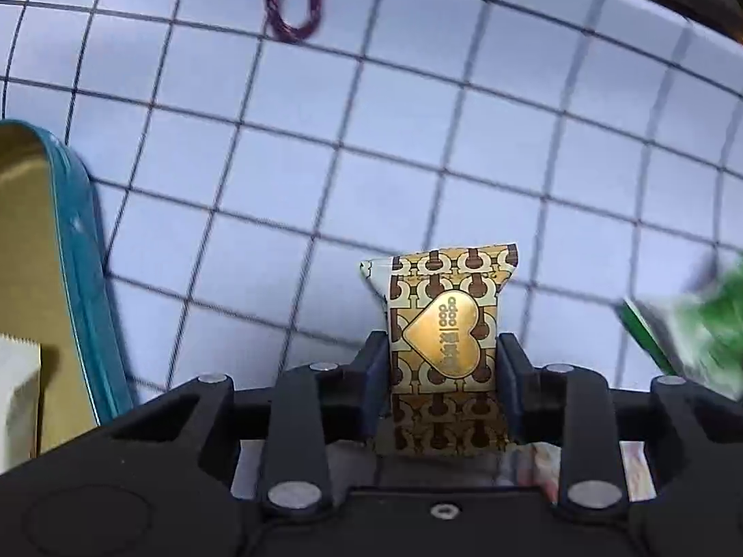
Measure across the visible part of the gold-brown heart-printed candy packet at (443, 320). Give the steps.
Real span: about 6.1 cm
Edges: (438, 249), (454, 454)
Apparent span = sqrt((454 - 438)^2 + (454 - 249)^2) = 206 px
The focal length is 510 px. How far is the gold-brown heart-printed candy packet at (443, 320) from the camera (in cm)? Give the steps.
Depth = focal length * real span / apparent span = 510 * 6.1 / 206 = 15.1 cm
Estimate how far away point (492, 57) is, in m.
0.192
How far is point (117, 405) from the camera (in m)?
0.137
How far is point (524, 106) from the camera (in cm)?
19.8
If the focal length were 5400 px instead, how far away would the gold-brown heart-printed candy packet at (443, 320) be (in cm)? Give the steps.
Depth = focal length * real span / apparent span = 5400 * 6.1 / 206 = 159.9 cm
